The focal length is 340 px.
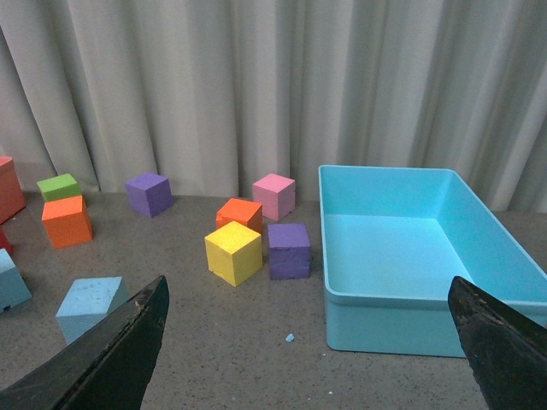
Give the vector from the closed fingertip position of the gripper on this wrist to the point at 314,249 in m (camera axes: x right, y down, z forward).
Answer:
(0.061, 0.046, 0.470)

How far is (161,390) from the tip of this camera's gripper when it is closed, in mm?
335

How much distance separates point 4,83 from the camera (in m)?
0.633

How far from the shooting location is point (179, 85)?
0.626 meters

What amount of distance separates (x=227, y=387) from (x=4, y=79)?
68.2 cm

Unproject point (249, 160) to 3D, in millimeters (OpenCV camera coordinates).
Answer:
(-50, -103, 717)

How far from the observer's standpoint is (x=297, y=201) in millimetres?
719

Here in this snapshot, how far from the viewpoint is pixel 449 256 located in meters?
0.549

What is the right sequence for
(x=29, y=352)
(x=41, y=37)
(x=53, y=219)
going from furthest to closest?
(x=41, y=37) > (x=53, y=219) > (x=29, y=352)

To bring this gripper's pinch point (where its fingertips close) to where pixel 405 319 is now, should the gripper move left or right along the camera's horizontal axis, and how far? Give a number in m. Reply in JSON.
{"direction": "right", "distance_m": 0.129}

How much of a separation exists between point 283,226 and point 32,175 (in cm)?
59.1

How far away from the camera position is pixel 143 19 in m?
0.589

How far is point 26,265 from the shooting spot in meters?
0.540

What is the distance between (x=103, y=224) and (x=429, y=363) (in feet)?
1.904

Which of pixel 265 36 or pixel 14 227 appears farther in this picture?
pixel 14 227

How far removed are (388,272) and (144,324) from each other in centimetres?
48.6

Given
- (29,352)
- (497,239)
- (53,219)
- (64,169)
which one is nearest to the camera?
(29,352)

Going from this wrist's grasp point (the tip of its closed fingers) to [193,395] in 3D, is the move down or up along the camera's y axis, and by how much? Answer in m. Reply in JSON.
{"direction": "down", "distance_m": 0.173}

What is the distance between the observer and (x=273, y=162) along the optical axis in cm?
68.7

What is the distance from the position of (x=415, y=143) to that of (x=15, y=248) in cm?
74.7

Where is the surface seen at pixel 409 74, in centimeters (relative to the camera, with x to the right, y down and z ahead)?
(24.0, -23.8, 59.9)

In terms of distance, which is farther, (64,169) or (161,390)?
(64,169)

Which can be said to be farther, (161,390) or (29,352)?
(29,352)

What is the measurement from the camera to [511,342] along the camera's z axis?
76 millimetres

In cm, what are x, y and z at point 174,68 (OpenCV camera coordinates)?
(-18.0, -25.6, 61.6)

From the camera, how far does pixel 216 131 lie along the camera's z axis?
2.156 ft

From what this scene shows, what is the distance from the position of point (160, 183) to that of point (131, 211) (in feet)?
0.282
